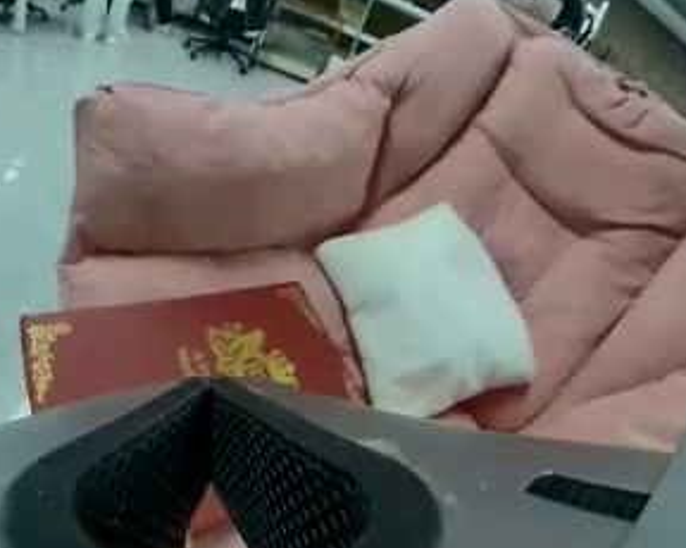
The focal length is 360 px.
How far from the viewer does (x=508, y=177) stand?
539mm

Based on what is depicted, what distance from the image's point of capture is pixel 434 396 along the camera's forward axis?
38.9cm

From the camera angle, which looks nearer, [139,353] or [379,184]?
[139,353]

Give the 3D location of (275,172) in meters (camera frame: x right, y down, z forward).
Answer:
(-0.066, -0.103, 0.358)

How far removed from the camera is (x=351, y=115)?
1.451 feet

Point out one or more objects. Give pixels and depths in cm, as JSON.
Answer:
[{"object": "book", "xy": [167, 344], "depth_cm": 26.3}]

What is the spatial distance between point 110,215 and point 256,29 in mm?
2740

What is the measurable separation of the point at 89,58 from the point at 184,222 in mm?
2106

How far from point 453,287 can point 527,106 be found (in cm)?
31.5

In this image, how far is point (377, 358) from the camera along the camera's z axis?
1.309 ft

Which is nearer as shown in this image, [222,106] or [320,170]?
[222,106]

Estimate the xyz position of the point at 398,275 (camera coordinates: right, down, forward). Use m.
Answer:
(0.060, 0.002, 0.415)

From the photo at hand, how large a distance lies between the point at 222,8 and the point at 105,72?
1.106m

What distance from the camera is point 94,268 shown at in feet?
0.886

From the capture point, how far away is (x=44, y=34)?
56.09 inches

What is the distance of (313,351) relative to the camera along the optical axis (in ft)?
1.125

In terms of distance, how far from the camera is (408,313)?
39.9 centimetres

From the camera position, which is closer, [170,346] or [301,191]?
[170,346]
